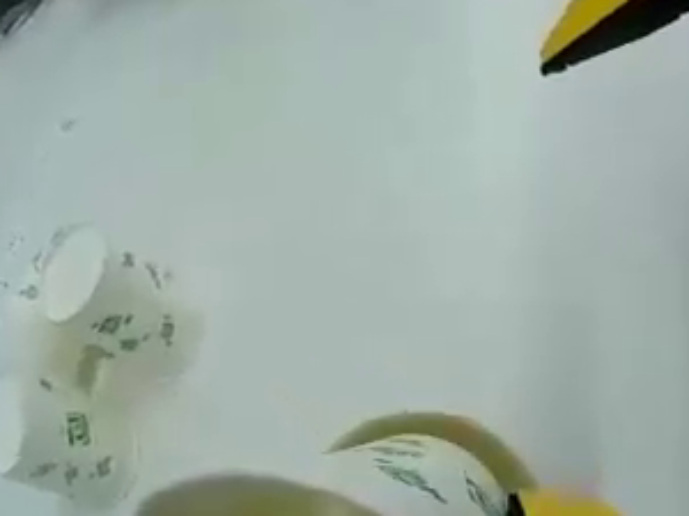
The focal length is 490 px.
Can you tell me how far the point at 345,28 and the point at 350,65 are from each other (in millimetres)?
50

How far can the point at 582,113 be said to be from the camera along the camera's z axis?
0.909 feet

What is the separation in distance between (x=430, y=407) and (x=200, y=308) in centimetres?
14.5

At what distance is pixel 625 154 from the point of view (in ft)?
0.839

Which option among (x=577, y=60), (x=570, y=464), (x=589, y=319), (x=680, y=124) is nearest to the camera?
(x=577, y=60)

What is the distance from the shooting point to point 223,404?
9.91 inches

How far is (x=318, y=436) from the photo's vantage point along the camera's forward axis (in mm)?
231

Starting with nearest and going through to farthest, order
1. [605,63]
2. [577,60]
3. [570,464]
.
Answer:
[577,60] < [570,464] < [605,63]

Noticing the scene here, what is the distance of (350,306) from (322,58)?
0.205 m

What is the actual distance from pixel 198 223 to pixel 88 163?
16.0 centimetres

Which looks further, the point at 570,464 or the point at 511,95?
the point at 511,95

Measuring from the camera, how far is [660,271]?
0.718 ft

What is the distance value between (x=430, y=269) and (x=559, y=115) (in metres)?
0.134

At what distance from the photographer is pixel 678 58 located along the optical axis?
282 mm

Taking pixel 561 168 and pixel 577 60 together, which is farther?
pixel 561 168

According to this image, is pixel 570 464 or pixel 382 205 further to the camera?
pixel 382 205

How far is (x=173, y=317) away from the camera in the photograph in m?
0.259

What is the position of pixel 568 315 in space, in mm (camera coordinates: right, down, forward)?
(111, 29, 224)

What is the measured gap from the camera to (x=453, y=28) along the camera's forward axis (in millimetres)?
342

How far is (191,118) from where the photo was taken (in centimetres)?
36.4

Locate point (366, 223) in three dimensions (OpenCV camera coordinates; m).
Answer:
(0.012, -0.019, 0.278)

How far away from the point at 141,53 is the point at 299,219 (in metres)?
0.304

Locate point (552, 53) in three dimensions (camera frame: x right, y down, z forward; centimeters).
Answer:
(5.2, -5.6, 11.4)
